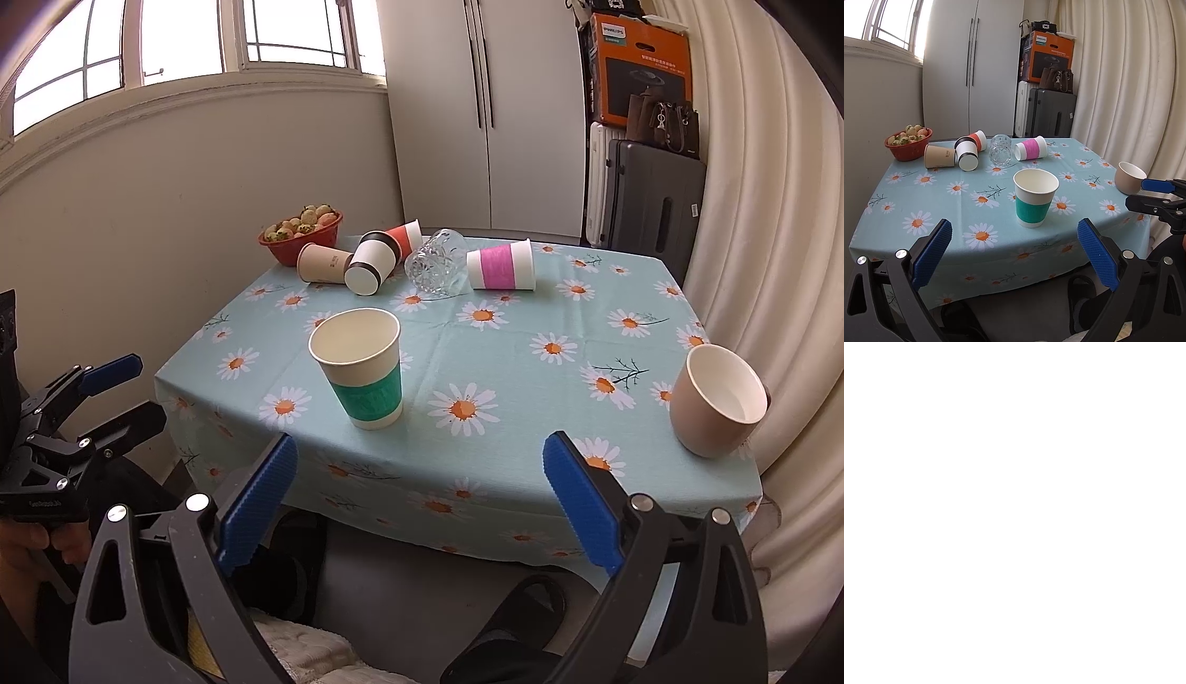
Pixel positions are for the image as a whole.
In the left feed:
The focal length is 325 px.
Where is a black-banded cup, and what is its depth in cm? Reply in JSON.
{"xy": [372, 263], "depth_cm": 45.8}
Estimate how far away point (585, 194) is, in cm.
135.4
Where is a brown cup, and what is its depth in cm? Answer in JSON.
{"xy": [321, 263], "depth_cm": 49.2}
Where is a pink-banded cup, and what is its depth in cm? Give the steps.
Position in the image: (501, 270)
Edge pixels: (468, 274), (534, 263)
Size in the image = sqrt((534 - 468)^2 + (274 - 263)^2) = 67 px
Real size ≈ 9.0 cm
Depth = focal length * real size / size in the image = 325 * 9.0 / 67 = 43.7 cm
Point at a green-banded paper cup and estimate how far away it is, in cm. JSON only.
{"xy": [365, 368], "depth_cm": 23.2}
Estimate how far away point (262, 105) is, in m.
0.71
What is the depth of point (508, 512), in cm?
24.6
